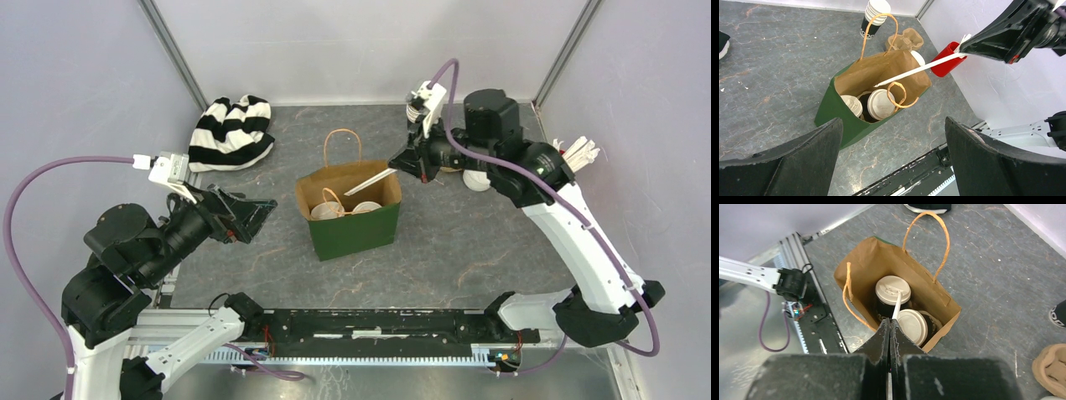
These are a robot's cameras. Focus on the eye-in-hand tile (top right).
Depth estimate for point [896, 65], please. 0.482 meters
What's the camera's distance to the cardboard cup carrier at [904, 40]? 0.793 meters
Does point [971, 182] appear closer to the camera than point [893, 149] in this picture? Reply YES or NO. YES
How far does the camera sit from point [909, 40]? 0.800 meters
